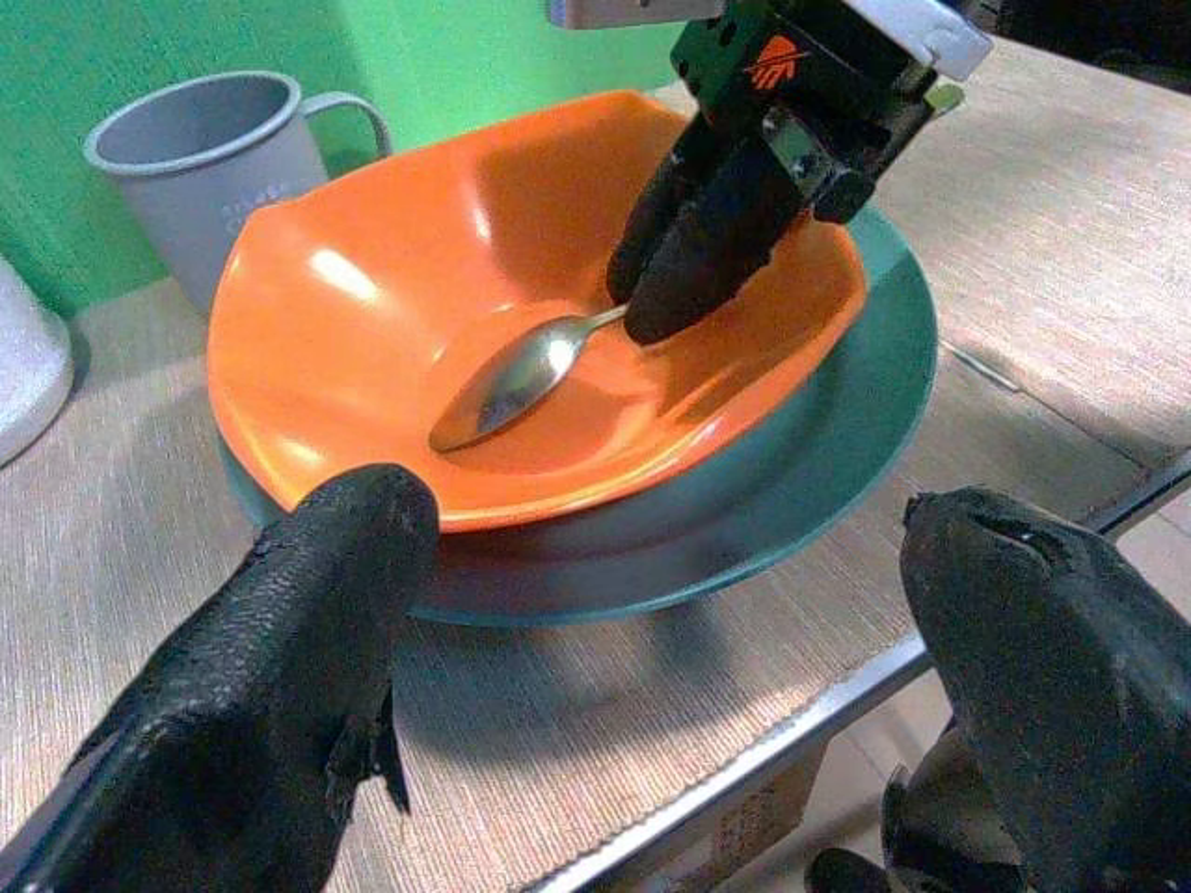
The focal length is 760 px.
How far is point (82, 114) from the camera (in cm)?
31.7
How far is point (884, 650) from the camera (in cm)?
19.6
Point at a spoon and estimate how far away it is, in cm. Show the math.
Pixel: (531, 369)
Endpoints: (436, 450), (591, 314)
Size in the image = sqrt((591 - 436)^2 + (450 - 314)^2) = 206 px
Actual size ≈ 6.9 cm
Distance from the camera = focal length * actual size / size in the image = 760 * 6.9 / 206 = 25.5 cm
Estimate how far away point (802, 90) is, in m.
0.162
